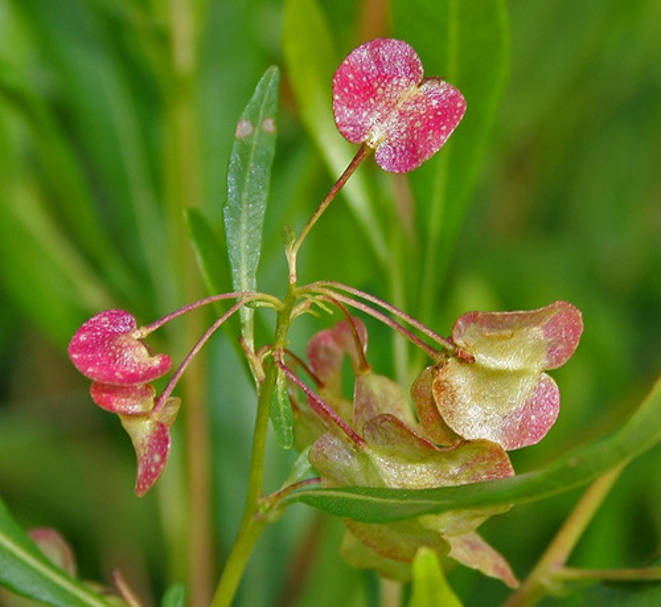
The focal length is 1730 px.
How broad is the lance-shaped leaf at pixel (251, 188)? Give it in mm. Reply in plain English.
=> roughly 4 mm
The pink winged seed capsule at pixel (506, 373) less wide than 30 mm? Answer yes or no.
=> yes
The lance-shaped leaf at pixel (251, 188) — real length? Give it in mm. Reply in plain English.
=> It's 30 mm long.
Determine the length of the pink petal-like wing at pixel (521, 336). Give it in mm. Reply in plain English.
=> I'd put the pink petal-like wing at pixel (521, 336) at 13 mm.
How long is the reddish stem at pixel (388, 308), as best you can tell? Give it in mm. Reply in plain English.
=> Roughly 15 mm at its longest.
